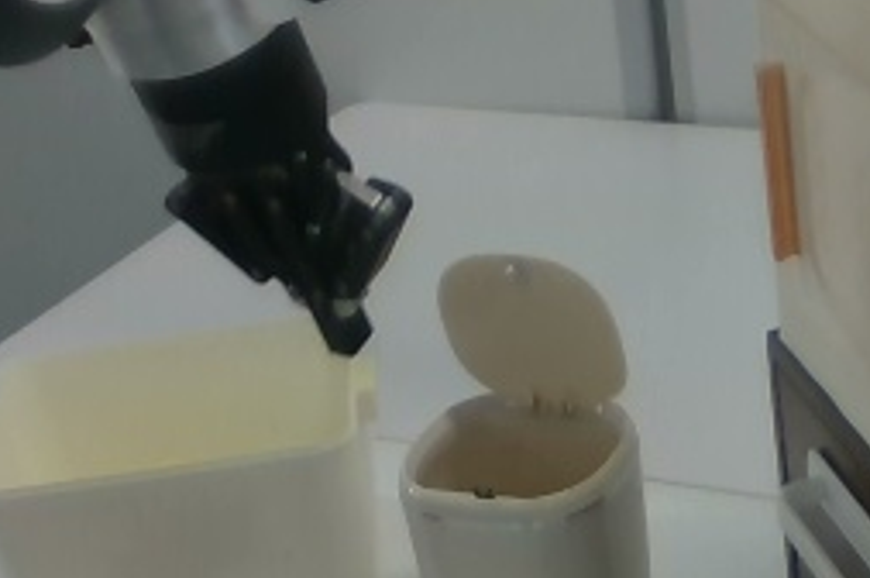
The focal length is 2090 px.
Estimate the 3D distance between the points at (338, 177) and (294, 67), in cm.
5.4
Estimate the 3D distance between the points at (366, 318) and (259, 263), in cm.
5.5
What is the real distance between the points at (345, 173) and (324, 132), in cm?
2.1
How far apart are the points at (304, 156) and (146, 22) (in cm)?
9.5
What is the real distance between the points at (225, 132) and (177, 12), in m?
0.061
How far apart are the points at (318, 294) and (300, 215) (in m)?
0.048
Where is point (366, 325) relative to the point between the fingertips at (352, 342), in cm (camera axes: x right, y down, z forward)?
0.8, -0.7, -1.3
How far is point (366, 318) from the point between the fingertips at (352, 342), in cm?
2.1
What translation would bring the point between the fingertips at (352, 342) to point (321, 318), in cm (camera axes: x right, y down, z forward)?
-1.2, -0.9, -2.3
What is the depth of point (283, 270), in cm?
95.4
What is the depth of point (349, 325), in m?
0.972
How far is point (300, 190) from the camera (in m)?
0.904
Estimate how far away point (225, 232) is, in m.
0.957
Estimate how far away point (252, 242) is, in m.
0.940
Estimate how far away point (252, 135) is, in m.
0.866
